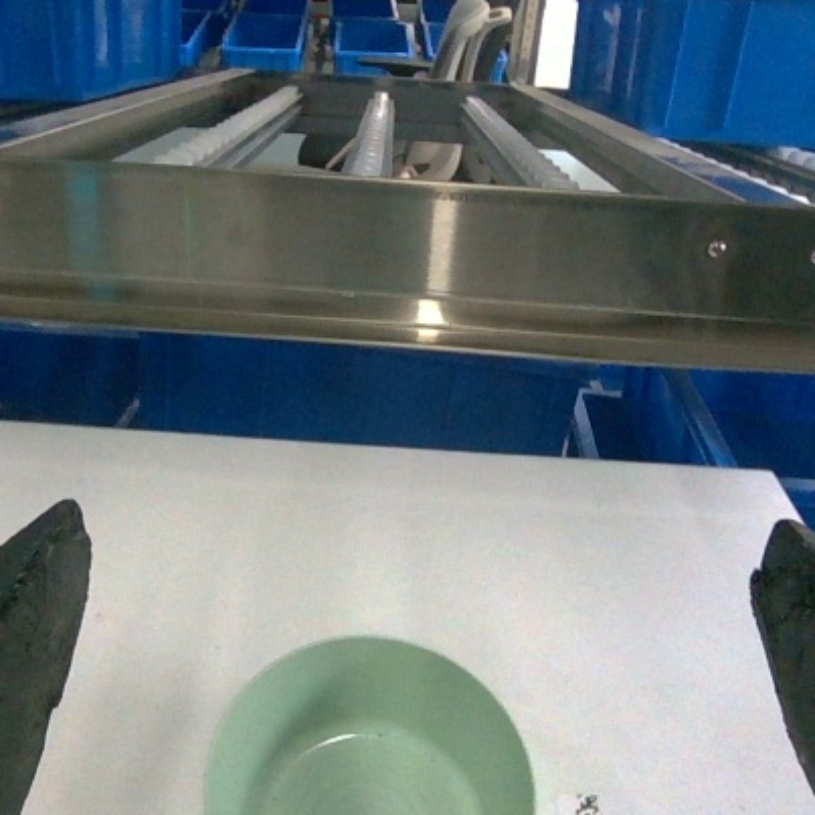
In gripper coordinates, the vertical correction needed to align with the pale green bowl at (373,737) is 24.6cm down.
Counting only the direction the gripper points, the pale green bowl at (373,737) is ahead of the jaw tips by 14.1cm.
